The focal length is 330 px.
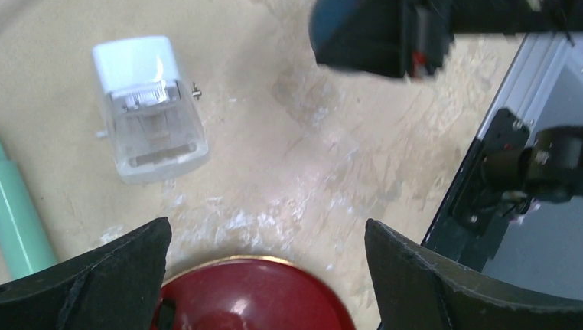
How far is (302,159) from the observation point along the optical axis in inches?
15.91

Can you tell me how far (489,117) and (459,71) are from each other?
8.7cm

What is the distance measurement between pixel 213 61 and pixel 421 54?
239mm

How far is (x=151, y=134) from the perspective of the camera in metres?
0.212

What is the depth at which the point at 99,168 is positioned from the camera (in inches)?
12.86

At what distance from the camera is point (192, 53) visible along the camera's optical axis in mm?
363

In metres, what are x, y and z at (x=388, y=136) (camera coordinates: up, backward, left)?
(0.038, -0.449, -0.131)

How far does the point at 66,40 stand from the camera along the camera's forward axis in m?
0.322

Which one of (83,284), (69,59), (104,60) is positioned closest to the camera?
(83,284)

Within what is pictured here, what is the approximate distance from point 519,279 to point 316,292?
35.1 centimetres

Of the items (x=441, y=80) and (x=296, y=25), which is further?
(x=441, y=80)

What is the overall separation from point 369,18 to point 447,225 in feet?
1.152

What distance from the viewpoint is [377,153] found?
0.442 metres

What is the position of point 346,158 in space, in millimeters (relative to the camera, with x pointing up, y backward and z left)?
(9, -426, -70)

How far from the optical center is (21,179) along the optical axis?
29.2 cm

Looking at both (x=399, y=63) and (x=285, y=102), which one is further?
(x=285, y=102)

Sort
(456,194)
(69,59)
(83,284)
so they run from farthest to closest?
(456,194), (69,59), (83,284)

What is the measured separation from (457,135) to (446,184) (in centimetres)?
7.5

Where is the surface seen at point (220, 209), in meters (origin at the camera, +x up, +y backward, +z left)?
(-0.050, -0.367, 0.080)

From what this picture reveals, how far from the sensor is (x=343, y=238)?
0.419 metres

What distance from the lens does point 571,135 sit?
1.257ft

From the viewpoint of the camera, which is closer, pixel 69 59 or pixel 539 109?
pixel 69 59

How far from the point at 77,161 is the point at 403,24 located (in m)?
0.316
